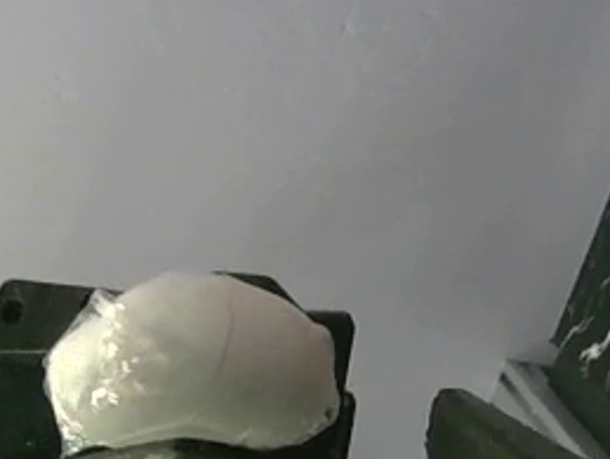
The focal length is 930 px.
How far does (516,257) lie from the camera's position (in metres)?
0.768

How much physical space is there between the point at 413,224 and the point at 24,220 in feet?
1.004

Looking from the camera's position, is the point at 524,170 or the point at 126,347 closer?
the point at 126,347

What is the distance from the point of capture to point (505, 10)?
0.702 metres

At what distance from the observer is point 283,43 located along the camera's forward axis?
0.688 meters

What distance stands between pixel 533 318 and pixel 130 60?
390 mm

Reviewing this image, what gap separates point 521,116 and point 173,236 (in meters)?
0.282

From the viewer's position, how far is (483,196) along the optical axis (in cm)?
74.7

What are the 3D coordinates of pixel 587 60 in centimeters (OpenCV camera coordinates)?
(20.7, -12.5, 72.1)

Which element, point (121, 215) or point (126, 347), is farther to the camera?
point (121, 215)

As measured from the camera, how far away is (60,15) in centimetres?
65.6

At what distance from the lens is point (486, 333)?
78.8 centimetres

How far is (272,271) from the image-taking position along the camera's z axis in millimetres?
745

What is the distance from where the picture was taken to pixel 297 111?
2.317 ft

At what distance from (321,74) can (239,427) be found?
1.897 feet

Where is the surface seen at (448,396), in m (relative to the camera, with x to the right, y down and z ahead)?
(0.022, 0.026, 0.144)

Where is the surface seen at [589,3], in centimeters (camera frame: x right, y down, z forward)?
(20.4, -16.3, 70.8)

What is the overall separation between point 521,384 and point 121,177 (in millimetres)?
362

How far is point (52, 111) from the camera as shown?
67.9cm

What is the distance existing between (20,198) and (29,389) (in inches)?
18.79
